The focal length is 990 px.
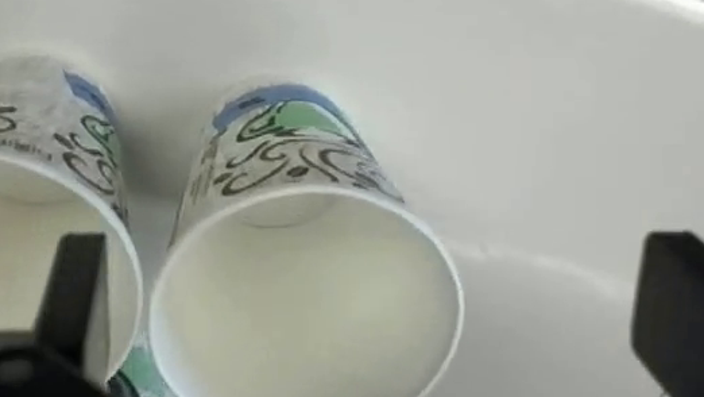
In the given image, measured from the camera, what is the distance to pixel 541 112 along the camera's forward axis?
38.3 centimetres

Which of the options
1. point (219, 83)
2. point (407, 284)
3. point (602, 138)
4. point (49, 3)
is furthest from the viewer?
point (602, 138)

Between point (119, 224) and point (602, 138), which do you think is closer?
point (119, 224)

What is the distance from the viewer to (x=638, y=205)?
410 millimetres

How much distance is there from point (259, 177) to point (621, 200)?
187mm

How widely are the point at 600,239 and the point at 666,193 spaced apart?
30mm

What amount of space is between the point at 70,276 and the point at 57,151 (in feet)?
0.448

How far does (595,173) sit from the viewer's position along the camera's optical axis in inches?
15.75

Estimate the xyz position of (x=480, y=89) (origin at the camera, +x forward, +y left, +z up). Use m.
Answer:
(0.375, -0.046, 0.040)

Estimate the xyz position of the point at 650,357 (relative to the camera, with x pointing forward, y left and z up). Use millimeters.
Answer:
(167, -46, -25)

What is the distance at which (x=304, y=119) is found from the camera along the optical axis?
0.315 m

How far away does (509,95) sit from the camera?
14.87 inches

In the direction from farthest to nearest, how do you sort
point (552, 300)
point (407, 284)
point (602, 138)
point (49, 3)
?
point (552, 300), point (602, 138), point (49, 3), point (407, 284)

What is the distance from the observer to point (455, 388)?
44.3 cm

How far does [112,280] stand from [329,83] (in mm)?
129

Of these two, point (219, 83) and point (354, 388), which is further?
point (219, 83)

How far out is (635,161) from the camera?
1.311 feet

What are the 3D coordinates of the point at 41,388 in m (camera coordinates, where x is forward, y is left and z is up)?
(0.108, 0.035, -0.021)

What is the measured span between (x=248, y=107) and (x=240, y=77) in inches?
1.21

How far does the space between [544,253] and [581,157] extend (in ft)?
0.143

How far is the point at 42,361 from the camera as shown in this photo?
113mm

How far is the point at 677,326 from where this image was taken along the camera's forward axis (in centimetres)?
15.8

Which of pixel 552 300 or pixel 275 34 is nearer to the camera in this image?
pixel 275 34
